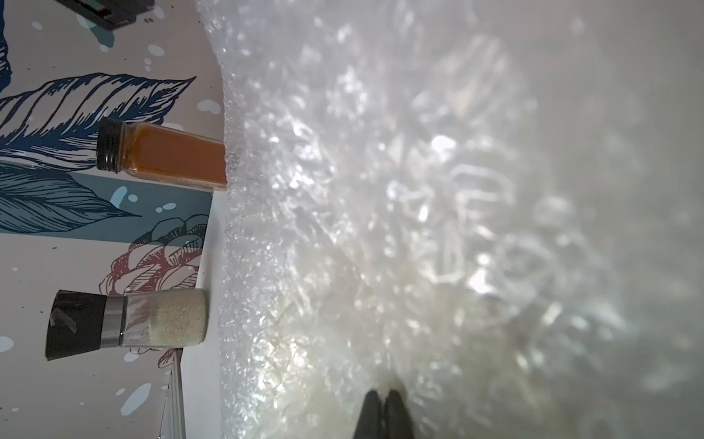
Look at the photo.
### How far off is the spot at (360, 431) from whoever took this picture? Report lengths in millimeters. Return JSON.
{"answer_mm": 75}

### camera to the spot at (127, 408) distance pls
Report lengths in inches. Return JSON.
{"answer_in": 22.4}

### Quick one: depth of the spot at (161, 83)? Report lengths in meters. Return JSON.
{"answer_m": 0.422}

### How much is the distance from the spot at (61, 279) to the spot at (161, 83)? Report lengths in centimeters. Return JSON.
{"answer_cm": 27.9}

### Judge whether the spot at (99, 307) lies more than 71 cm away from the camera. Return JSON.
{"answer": false}

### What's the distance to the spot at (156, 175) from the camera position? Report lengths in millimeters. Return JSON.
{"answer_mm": 300}

